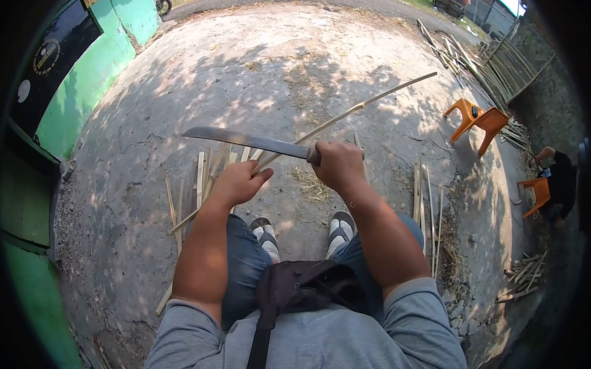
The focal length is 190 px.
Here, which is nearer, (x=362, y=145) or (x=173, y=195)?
(x=173, y=195)

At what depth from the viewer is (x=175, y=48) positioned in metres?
1.286

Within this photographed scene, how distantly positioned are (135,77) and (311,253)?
2078 mm

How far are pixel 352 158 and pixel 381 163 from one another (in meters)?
0.610

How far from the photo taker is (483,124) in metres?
0.710

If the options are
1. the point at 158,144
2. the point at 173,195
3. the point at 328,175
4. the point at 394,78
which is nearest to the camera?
the point at 328,175

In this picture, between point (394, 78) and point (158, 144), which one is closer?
point (158, 144)

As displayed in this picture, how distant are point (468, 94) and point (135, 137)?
2.722m

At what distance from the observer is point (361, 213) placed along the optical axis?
0.330m

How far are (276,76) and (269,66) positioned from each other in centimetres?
13.7

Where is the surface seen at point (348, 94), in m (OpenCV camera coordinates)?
(0.311, -0.538, 1.031)

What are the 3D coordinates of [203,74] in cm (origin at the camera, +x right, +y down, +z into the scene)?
(-63.8, -76.8, 107.2)

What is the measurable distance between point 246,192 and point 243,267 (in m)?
0.161

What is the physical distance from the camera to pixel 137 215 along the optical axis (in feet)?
2.244

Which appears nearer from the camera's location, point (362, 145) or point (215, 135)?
point (215, 135)

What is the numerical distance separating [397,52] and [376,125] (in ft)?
3.397

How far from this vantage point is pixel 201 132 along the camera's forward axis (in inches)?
14.46

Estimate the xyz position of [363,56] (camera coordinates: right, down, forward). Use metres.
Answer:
(0.521, -0.992, 1.193)

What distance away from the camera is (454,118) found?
1.000 m

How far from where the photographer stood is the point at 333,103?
1.002 m

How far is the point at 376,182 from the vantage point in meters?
0.855

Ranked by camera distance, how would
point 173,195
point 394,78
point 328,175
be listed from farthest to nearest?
point 394,78
point 173,195
point 328,175

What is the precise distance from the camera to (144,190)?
28.65 inches
